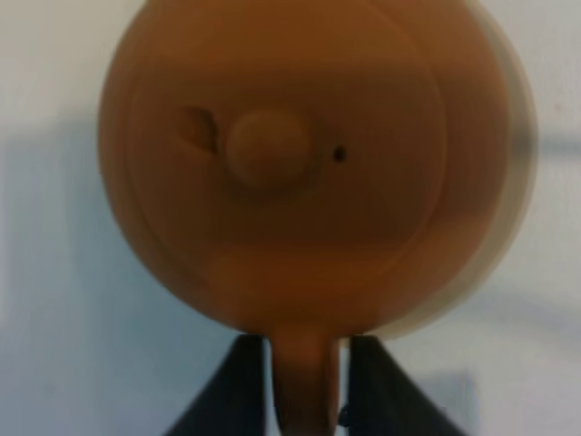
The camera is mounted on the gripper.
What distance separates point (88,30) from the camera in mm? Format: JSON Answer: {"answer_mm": 164}
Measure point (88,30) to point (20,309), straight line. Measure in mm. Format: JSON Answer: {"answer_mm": 90}
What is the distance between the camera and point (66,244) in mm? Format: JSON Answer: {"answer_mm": 174}
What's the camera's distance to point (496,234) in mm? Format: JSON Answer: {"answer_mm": 149}
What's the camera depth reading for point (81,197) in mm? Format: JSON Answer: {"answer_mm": 171}
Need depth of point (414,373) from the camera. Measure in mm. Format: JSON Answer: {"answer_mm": 160}
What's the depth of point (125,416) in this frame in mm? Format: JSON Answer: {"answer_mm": 178}
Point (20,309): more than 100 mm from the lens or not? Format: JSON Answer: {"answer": true}
